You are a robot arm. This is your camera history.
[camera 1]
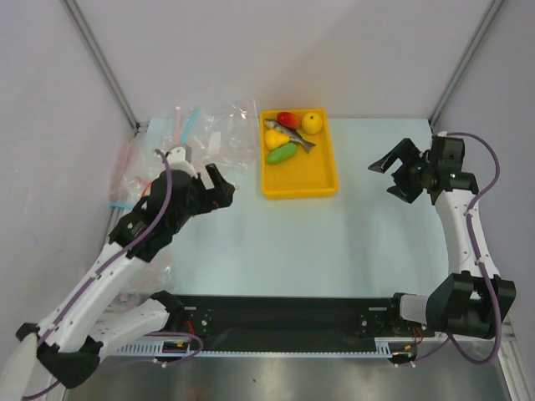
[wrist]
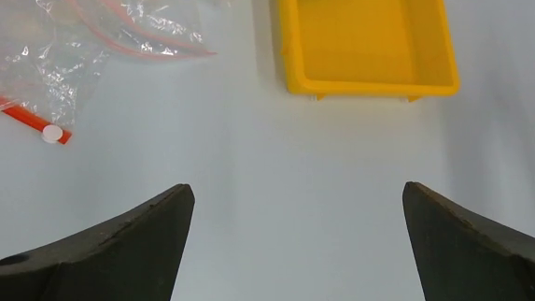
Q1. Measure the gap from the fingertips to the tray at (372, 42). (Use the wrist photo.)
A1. 0.407 m

